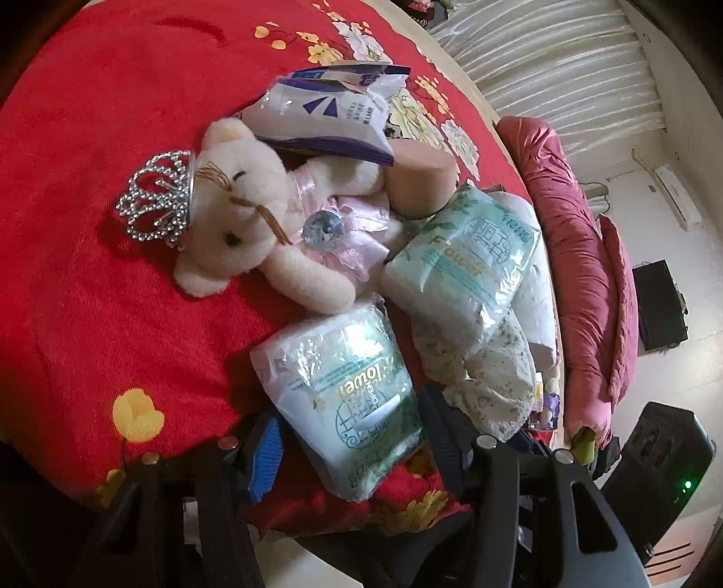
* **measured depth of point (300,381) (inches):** 4
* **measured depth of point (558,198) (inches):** 31
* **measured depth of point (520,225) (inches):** 5
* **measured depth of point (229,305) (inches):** 4
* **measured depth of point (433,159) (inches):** 4
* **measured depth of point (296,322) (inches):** 4
